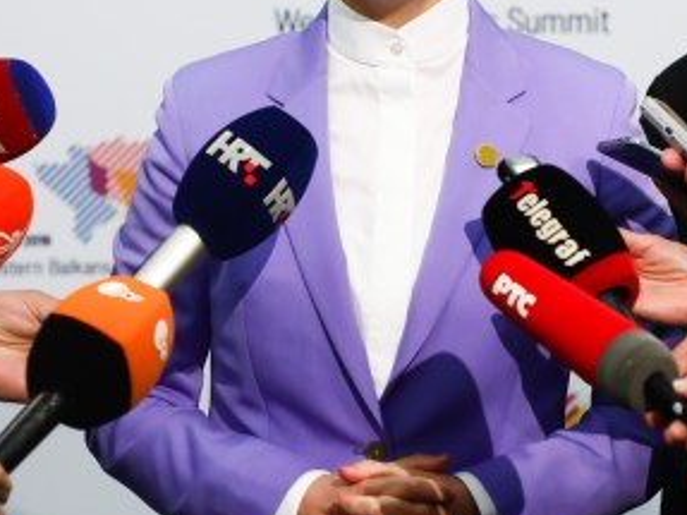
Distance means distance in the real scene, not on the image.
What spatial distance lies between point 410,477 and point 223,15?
72.5 inches

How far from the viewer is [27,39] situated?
147 inches

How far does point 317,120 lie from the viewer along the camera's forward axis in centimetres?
219

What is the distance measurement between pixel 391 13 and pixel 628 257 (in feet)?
1.86

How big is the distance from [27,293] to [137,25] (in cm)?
148

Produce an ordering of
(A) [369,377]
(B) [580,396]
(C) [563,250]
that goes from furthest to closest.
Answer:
(B) [580,396] > (A) [369,377] > (C) [563,250]

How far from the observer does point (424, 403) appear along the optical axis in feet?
6.91

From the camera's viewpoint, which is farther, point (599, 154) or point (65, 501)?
point (65, 501)

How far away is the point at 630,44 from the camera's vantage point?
3689mm

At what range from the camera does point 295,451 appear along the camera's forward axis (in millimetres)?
2129

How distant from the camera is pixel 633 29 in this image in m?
3.69

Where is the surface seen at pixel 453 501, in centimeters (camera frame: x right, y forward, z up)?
(11, 204, -25)

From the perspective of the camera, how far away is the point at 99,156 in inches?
147

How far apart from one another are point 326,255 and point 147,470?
302mm

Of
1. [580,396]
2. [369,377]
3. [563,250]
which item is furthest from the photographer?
[580,396]

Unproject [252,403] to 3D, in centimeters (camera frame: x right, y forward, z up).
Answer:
(-10, 216, -16)

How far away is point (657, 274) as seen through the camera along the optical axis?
2.07 meters

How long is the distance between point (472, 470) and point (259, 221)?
38 cm

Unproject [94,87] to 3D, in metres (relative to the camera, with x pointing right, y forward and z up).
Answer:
(-0.47, 3.74, 0.32)

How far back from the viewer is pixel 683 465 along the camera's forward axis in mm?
2190

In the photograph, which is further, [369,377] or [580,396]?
[580,396]

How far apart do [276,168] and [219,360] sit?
1.12ft

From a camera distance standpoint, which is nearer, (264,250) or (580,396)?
(264,250)
